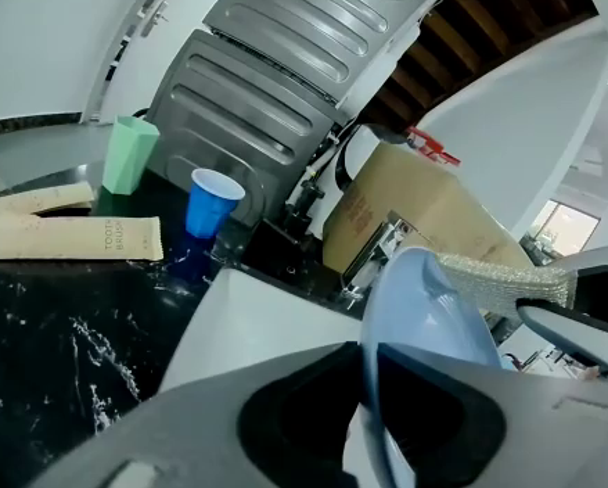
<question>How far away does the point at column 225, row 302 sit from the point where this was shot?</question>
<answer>Somewhere near 309 millimeters.</answer>
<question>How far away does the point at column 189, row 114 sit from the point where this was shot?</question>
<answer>Somewhere near 517 millimeters.</answer>
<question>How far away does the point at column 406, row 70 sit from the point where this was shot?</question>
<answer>Somewhere near 1318 millimeters.</answer>
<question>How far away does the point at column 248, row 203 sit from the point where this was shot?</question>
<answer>Somewhere near 627 millimeters.</answer>
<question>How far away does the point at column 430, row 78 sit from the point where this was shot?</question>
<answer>Somewhere near 1227 millimeters.</answer>
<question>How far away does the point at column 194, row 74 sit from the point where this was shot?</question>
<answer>Somewhere near 466 millimeters.</answer>
